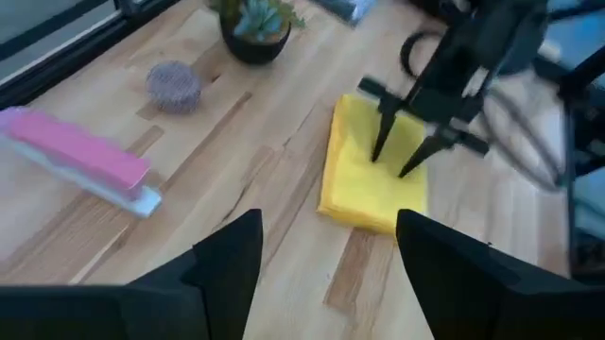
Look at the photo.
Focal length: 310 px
Taking depth into account, the point at [317, 144] and the point at [60, 21] are 411 millimetres apart.
Of the two, the point at [139, 78] and the point at [568, 194], the one nearest the camera is the point at [139, 78].
From the viewpoint of this photo, the point at [317, 144] is 459 millimetres away.
Seen from the camera, the point at [422, 204] lies at a depth of 425 millimetres.
